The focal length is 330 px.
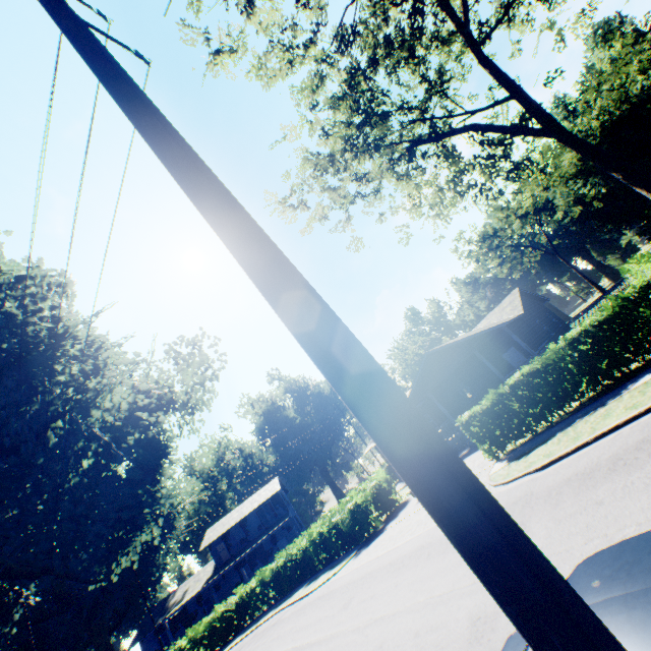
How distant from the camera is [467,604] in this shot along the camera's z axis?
21.1 feet

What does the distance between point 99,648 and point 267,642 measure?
51.4 m

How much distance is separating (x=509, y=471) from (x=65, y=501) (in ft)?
59.4

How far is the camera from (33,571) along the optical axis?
14.4 metres

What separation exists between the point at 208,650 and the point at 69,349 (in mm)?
25946

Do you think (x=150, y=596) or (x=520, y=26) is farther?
(x=150, y=596)

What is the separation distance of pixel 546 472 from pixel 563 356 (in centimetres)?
513

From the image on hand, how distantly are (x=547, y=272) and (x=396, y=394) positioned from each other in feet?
301

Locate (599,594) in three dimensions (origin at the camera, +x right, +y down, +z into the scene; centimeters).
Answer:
(175, 171, 207)

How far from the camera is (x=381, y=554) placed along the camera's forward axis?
14.3 meters

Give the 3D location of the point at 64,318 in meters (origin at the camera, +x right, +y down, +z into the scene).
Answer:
(-8.83, -0.22, 11.02)

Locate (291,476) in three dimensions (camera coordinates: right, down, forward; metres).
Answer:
(-8.32, 36.86, 79.44)

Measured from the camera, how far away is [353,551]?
19234 millimetres

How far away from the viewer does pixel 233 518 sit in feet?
140

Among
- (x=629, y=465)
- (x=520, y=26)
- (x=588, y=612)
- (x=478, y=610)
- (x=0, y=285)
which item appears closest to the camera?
(x=588, y=612)

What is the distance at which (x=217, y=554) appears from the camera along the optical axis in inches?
1565

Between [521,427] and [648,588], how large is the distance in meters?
13.2

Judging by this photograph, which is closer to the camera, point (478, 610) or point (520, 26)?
point (478, 610)

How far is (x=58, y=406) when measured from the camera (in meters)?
12.2

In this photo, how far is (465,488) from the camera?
105cm

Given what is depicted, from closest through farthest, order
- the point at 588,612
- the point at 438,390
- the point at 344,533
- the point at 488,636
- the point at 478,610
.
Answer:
the point at 588,612
the point at 488,636
the point at 478,610
the point at 344,533
the point at 438,390

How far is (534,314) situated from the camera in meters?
27.4

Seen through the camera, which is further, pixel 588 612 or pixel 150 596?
pixel 150 596
